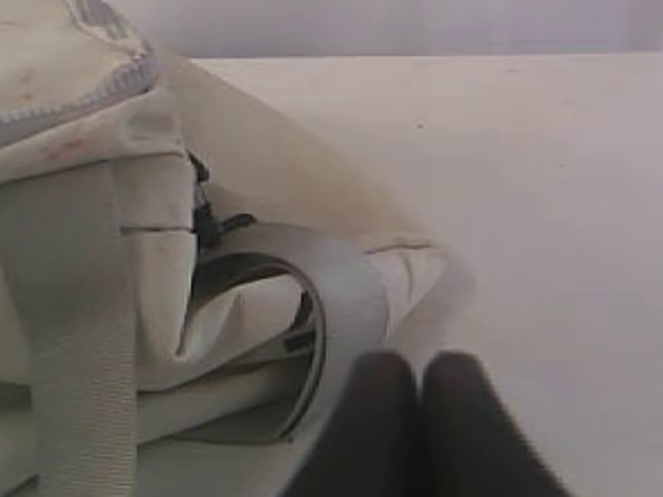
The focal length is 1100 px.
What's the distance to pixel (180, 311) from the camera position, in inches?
15.2 inches
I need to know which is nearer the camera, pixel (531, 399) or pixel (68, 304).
pixel (68, 304)
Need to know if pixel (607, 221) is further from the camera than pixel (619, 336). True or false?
true
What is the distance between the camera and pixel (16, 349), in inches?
15.5 inches
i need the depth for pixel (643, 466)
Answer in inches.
15.9 inches
